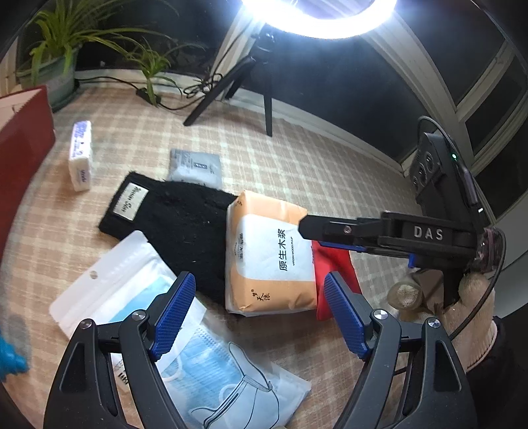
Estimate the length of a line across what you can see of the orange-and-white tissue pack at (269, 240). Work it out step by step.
True span ≈ 10.4 cm
Edge pixels: (268, 196), (271, 314)
Span in pixels = √((271 - 268)² + (314 - 196)²) = 118 px
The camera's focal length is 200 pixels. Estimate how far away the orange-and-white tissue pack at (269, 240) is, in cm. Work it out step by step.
Depth = focal length × true span / span in pixels = 200 × 10.4 / 118 = 17.6 cm
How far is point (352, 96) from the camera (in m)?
0.47
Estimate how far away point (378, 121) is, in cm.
55.8
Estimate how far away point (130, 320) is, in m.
0.07
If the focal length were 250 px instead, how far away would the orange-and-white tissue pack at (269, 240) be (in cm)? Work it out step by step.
Depth = focal length × true span / span in pixels = 250 × 10.4 / 118 = 22.0 cm
